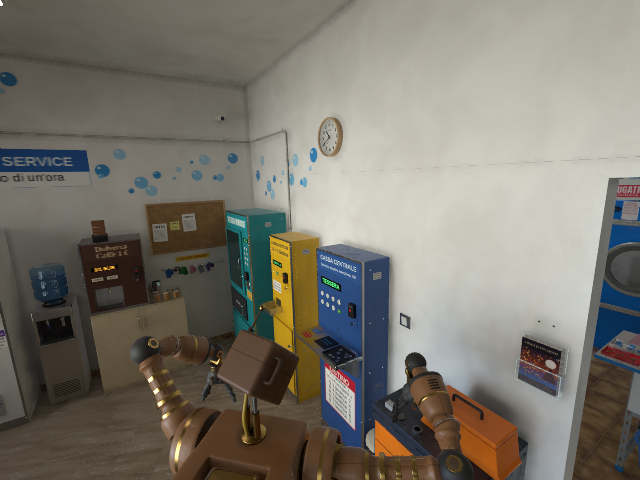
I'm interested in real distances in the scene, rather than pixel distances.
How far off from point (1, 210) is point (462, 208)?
3.95 m

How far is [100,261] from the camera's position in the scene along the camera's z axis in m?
3.00

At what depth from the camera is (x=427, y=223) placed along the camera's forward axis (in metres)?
1.78

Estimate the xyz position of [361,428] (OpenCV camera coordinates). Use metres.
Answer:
(0.294, 1.337, 2.182)

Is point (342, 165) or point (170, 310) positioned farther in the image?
point (170, 310)

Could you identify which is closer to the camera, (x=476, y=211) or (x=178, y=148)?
(x=476, y=211)

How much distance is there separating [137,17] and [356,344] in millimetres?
2796

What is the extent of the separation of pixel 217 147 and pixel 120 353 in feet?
8.33

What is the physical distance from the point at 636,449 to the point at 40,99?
19.437ft

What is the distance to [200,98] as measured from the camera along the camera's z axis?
3638 millimetres

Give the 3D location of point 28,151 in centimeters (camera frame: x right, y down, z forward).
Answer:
(-277.2, -84.2, 292.5)

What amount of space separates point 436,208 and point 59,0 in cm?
271.7

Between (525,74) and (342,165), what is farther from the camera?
(342,165)

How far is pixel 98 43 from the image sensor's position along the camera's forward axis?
102.40 inches

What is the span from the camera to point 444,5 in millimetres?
1530

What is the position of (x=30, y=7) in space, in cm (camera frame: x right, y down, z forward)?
(-193.3, -155.2, 205.4)

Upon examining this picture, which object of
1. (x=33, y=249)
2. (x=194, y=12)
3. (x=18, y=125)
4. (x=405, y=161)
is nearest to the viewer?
(x=405, y=161)

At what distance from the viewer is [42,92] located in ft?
9.57

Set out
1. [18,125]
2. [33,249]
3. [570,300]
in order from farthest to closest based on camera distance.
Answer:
[33,249] → [18,125] → [570,300]

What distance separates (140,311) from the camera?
3.23 metres

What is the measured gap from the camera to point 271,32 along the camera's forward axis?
8.174ft

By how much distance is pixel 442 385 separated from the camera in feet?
3.35

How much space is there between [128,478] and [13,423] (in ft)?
4.73
